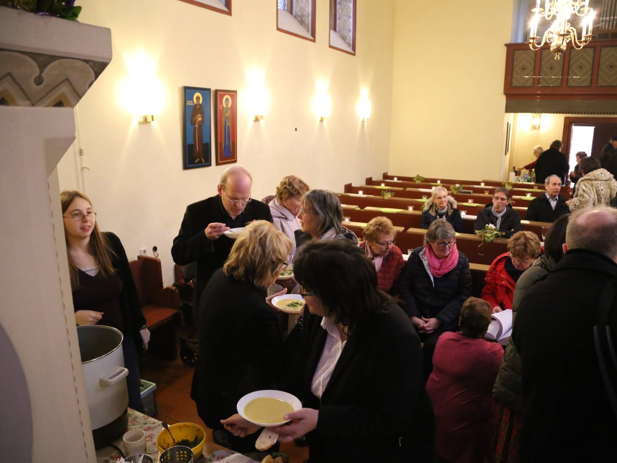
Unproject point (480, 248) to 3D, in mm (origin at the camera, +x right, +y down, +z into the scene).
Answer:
(1908, 193, 5438)

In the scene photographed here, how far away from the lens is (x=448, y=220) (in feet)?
20.7

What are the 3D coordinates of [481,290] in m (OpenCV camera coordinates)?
(1.59, 0.54, 4.51)

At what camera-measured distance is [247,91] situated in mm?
7050

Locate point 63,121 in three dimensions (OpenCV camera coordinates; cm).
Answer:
(-54, -24, 108)

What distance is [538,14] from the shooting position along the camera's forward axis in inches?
332

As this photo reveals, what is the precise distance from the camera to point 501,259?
3.87 metres

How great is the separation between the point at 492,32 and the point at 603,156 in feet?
14.4

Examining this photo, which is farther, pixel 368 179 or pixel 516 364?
pixel 368 179

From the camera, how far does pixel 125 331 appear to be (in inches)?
111

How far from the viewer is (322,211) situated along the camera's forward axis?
3.20m

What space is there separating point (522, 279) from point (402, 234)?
3.11 metres

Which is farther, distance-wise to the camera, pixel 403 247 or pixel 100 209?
pixel 403 247

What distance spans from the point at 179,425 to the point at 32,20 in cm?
143

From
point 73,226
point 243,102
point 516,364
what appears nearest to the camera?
point 516,364

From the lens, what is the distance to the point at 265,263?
6.88 ft

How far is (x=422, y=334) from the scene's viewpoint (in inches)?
150

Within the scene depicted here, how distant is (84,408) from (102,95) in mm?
4140

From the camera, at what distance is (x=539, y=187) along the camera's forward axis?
33.1ft

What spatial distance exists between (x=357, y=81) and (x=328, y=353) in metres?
9.81

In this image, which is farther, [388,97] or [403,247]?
[388,97]

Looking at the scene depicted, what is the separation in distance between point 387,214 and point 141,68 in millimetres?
3774

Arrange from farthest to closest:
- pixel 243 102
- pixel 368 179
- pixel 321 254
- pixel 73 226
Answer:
pixel 368 179, pixel 243 102, pixel 73 226, pixel 321 254
